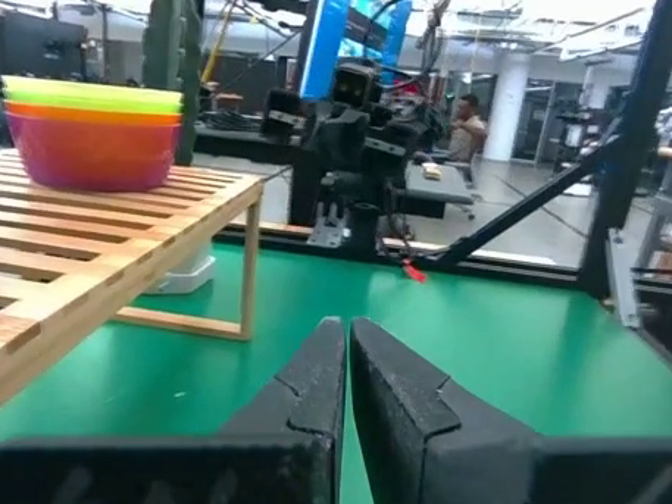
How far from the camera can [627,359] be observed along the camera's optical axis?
0.570 metres

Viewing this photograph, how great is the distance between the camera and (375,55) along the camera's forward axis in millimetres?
1352

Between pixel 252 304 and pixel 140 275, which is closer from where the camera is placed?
pixel 140 275

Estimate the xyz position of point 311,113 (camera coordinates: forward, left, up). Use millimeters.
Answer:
(562, 30, 163)

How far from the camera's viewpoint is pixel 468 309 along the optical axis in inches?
25.85

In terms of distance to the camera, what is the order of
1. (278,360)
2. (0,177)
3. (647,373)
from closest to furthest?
(0,177)
(278,360)
(647,373)

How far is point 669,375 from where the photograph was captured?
0.543 meters

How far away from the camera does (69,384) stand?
38.8 centimetres

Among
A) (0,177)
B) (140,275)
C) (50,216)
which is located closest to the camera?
(140,275)

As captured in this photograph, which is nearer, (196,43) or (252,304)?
(252,304)

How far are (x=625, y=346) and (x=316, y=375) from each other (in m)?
0.647

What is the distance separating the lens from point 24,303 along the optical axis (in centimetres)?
15.6

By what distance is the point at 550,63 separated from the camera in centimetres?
486.5

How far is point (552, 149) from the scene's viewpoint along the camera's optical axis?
5.041m

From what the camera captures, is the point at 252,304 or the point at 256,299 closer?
the point at 252,304

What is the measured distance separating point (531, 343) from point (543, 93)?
198.03 inches

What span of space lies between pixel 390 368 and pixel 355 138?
1.692ft

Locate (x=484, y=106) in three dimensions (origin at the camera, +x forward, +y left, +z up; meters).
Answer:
(5.047, -1.530, 1.510)

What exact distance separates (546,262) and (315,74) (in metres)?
0.602

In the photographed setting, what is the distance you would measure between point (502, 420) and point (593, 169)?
77.5 cm

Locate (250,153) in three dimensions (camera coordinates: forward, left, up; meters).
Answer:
(1.187, 0.216, 0.247)

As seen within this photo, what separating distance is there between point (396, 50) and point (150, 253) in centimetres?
145.3

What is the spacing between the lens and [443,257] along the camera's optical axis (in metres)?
0.793
